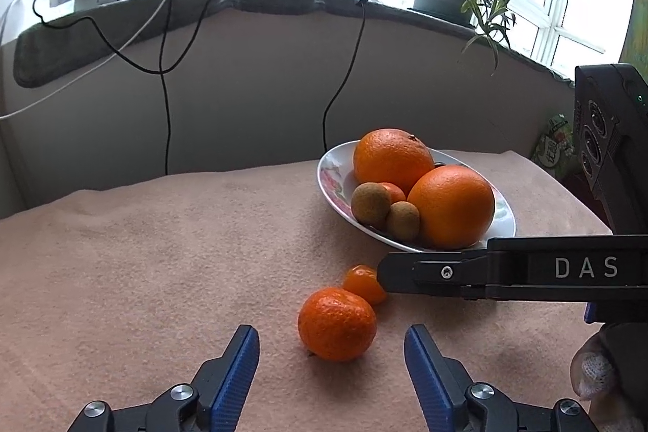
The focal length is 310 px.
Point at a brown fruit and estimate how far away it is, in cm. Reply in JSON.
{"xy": [404, 218], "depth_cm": 20.1}
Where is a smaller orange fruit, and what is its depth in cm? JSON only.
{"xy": [362, 277], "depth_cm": 18.7}
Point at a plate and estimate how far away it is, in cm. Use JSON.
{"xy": [333, 174], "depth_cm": 26.1}
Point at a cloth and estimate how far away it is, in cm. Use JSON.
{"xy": [82, 298], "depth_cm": 15.8}
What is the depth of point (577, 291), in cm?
6.9
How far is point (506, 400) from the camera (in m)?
0.069
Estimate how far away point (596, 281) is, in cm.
6.5
